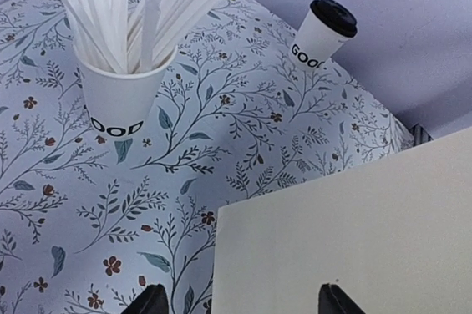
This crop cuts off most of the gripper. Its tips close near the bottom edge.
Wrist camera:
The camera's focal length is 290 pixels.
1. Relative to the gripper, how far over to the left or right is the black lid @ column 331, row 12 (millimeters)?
135 to the right
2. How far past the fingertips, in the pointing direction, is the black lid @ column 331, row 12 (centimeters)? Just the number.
38.4
